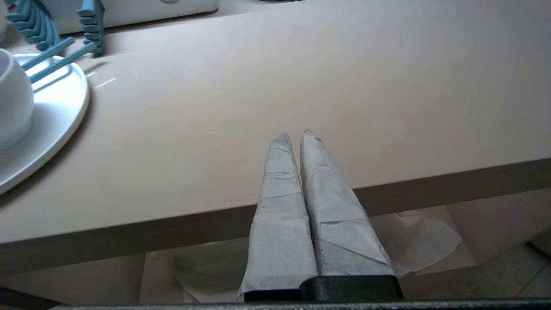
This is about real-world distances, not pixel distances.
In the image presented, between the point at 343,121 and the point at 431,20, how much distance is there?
0.21 m

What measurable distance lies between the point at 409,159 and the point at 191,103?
20.3cm

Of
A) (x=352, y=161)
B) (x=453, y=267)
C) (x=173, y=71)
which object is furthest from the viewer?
(x=453, y=267)

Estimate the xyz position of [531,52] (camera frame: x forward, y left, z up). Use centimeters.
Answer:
(29.8, -27.6, 11.2)

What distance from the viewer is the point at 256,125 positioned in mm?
250

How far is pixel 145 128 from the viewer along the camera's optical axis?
255 mm

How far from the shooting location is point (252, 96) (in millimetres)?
275

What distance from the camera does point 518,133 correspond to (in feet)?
0.75

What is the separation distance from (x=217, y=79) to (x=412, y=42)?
0.22m

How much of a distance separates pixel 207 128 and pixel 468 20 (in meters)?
0.34

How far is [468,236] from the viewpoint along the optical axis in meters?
0.59

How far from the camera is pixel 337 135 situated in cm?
23.9

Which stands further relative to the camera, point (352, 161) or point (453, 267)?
point (453, 267)

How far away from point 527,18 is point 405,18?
0.15 m

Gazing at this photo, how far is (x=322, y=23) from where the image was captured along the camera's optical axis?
1.147ft

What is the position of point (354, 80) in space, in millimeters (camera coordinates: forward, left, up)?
(281, -79, 76)

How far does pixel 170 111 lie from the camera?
0.27 m

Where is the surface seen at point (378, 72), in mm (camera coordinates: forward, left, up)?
(287, -105, 86)

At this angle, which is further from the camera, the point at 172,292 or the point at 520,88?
the point at 172,292

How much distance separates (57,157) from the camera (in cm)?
24.0

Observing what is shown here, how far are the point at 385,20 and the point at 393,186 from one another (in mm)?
241

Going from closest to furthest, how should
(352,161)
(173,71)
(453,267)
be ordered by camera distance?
(352,161)
(173,71)
(453,267)

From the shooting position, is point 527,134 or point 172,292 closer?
point 527,134
